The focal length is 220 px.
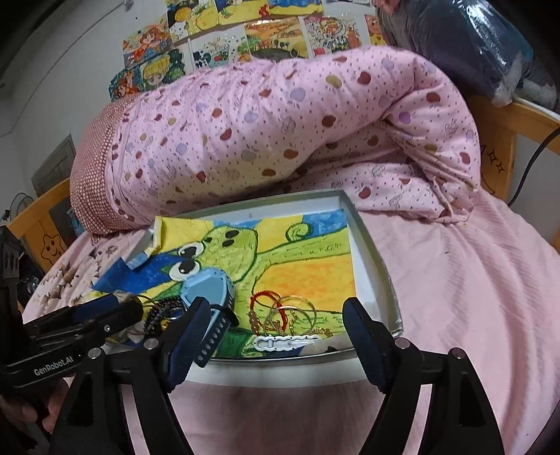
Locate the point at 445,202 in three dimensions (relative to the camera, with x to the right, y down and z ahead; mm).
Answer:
(236, -58, 228)

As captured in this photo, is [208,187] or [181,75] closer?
[208,187]

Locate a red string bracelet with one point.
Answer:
[266,301]

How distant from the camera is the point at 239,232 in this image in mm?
336

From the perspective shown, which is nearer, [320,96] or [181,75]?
[320,96]

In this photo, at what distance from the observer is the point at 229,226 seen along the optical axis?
355mm

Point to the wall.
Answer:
(189, 22)

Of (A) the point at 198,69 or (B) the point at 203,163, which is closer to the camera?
(B) the point at 203,163

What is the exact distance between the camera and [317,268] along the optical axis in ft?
0.811

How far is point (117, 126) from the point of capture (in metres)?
0.343

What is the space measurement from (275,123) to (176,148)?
0.161 meters

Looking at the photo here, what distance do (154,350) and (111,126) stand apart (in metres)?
0.555

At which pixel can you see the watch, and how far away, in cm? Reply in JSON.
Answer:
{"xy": [210, 291], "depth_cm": 19.9}

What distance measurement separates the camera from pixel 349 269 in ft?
0.768

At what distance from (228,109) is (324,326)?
0.299 metres

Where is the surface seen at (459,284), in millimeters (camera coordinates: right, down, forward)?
(190, 42, 161)

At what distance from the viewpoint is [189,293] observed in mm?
205

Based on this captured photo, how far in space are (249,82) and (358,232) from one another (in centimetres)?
28.4

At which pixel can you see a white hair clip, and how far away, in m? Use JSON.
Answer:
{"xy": [285, 342], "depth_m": 0.171}

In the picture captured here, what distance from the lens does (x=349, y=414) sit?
0.116 meters

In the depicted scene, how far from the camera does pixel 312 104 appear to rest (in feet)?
0.708
